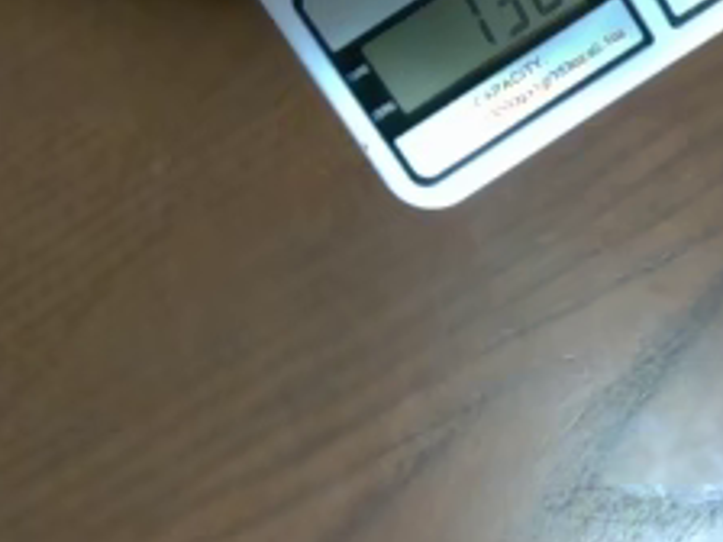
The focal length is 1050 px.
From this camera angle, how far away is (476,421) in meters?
0.28

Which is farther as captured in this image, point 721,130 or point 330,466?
point 330,466

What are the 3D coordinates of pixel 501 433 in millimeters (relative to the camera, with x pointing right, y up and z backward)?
(37, -43, -275)

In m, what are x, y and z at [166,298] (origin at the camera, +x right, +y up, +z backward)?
(-0.048, -0.007, -0.284)

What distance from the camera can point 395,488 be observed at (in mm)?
281

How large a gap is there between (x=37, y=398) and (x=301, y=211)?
0.273ft

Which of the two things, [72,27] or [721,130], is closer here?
[721,130]

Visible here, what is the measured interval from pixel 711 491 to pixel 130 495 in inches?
6.02

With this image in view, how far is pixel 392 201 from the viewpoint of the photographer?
274 mm

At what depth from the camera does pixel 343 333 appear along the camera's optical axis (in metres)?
0.28

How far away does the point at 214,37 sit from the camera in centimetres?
27.6

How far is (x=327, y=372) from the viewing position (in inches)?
11.03

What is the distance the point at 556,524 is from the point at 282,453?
7.5 cm

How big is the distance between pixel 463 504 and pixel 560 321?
5.6cm

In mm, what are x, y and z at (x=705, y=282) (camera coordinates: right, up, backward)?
(90, -3, -264)

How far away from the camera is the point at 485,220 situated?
271 millimetres

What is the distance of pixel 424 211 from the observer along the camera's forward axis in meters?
0.27

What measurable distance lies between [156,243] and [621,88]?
0.406ft

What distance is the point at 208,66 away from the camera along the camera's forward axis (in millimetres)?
277

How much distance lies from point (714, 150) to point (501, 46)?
6.2 centimetres
